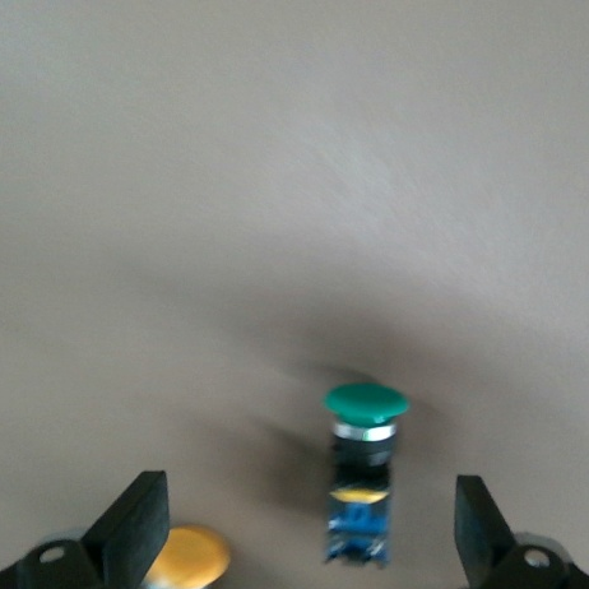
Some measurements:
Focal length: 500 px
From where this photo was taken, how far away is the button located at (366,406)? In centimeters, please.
22.8 centimeters.
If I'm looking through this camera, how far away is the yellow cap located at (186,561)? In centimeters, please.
24.3 centimeters.
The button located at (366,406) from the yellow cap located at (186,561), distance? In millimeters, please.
121 millimeters.
